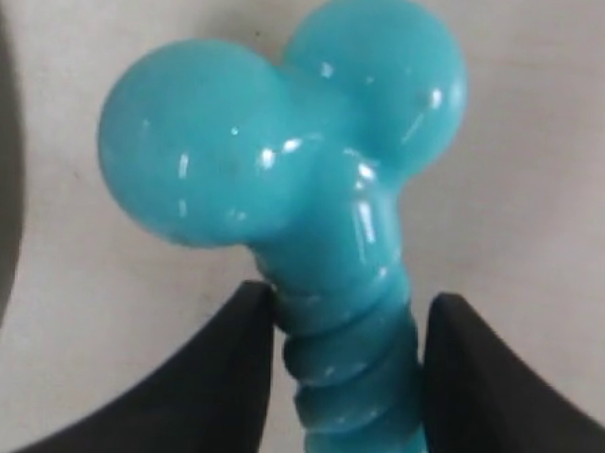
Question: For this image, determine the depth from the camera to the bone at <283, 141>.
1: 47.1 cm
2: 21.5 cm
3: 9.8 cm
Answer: 3

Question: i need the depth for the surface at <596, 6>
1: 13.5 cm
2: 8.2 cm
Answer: 1

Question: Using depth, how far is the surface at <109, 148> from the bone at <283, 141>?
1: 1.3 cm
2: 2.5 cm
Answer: 2

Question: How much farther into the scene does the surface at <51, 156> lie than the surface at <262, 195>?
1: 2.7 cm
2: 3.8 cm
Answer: 2

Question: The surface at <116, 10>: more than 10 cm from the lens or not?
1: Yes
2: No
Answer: 1

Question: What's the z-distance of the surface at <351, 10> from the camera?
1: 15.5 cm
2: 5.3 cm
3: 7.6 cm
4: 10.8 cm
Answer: 4

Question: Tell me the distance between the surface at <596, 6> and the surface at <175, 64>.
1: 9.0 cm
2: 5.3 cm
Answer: 1

